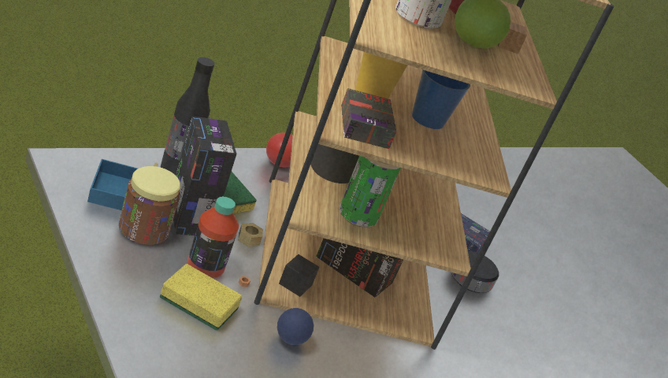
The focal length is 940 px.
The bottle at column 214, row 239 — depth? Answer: approximately 1.48 m
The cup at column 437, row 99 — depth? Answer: approximately 1.45 m
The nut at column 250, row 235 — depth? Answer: approximately 1.62 m
